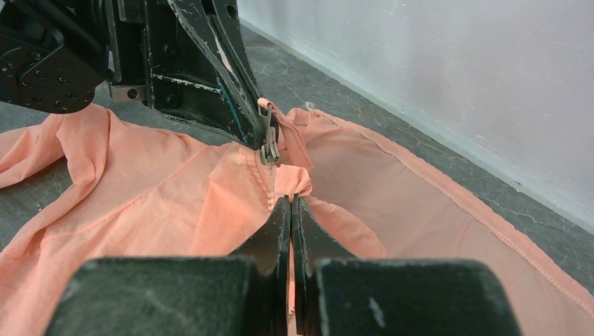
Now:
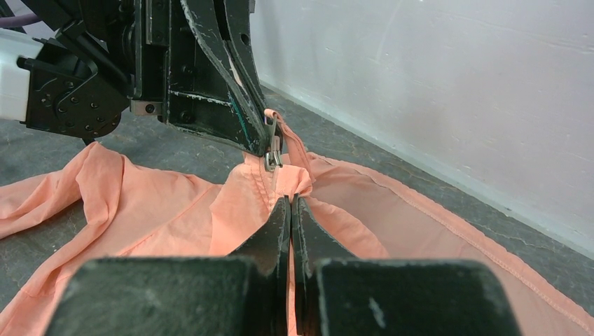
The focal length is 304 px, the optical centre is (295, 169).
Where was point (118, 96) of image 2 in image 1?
moved
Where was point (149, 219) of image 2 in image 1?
[138, 180]
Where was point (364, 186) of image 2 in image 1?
[369, 153]
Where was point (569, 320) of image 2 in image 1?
[572, 301]
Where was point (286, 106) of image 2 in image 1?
[288, 61]
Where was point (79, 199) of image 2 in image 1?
[62, 156]
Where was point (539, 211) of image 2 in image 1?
[553, 187]
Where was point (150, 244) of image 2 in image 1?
[140, 207]
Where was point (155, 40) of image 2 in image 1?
moved
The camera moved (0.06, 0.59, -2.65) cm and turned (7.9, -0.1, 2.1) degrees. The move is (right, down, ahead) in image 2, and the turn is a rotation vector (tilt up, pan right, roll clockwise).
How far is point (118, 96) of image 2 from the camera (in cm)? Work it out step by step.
Same point in image 1: it moved, so can't triangulate
Depth: about 25.2 cm
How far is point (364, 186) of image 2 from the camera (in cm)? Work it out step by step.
Same point in image 1: (369, 153)
Lens distortion: small
Corrected for the turn = (369, 153) rotated by (-7.9, 0.1, -2.1) degrees = (370, 192)
Shift in x = 370 - 364 = 6 px, too small to triangulate
Depth: about 39.3 cm
